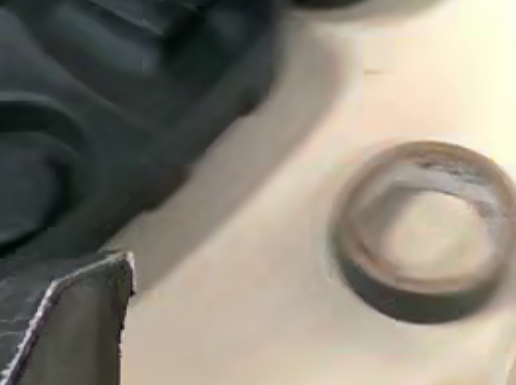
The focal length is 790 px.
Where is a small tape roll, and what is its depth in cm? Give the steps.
Location: (408, 293)
Opposite edges: (347, 191), (506, 271)
Size in the image = sqrt((506 - 347)^2 + (271 - 191)^2) = 178 px
Real size ≈ 4.8 cm
Depth = focal length * real size / size in the image = 790 * 4.8 / 178 = 21.3 cm
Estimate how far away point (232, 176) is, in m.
0.231
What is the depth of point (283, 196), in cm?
22.8
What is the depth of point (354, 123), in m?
0.240
